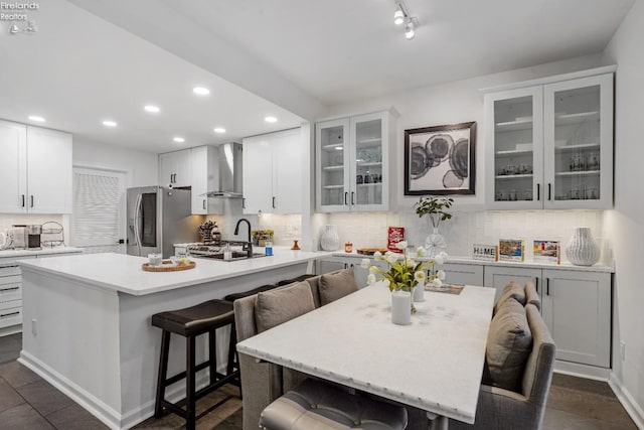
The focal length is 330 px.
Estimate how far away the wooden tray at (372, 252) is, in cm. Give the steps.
Edges: (356, 251), (387, 251)
Real size ≈ 38.7 cm
Apparent size = 387 - 356 = 31 px
Distance from the camera = focal length * real size / apparent size = 330 * 38.7 / 31 = 412.0 cm
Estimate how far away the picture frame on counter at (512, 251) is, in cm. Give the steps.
Edges: (498, 250), (524, 250)
Real size ≈ 26.3 cm
Apparent size = 524 - 498 = 26 px
Distance from the camera = focal length * real size / apparent size = 330 * 26.3 / 26 = 333.8 cm
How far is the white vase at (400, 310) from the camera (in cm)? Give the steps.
Edges: (401, 290), (401, 325)
Real size ≈ 18.7 cm
Apparent size = 325 - 290 = 35 px
Distance from the camera = focal length * real size / apparent size = 330 * 18.7 / 35 = 176.3 cm
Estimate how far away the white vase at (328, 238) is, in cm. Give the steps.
Edges: (330, 224), (330, 251)
Real size ≈ 35.5 cm
Apparent size = 251 - 224 = 27 px
Distance from the camera = focal length * real size / apparent size = 330 * 35.5 / 27 = 433.9 cm
